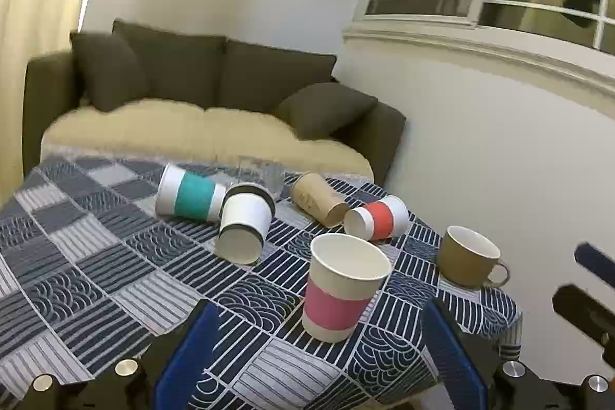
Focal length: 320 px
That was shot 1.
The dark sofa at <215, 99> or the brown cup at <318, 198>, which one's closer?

the brown cup

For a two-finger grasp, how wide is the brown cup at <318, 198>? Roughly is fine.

6 centimeters

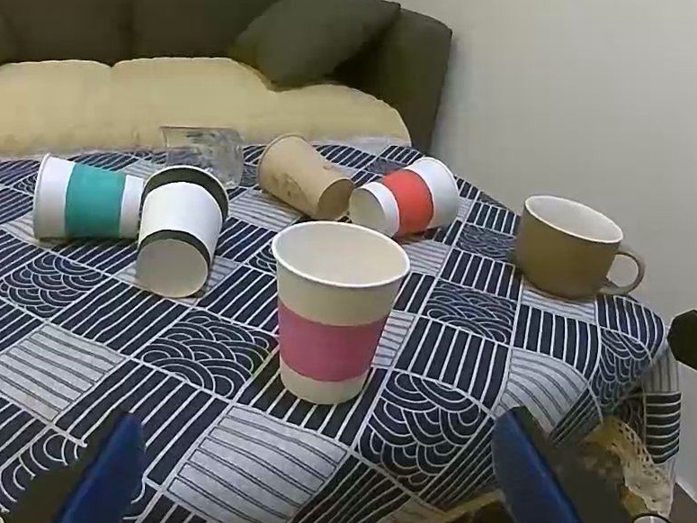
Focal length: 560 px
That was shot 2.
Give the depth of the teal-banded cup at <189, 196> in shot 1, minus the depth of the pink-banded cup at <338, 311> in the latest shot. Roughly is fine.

12 centimeters

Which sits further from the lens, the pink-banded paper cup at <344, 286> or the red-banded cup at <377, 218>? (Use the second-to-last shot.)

the red-banded cup

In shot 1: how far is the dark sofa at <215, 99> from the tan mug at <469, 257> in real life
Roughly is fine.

128 centimeters

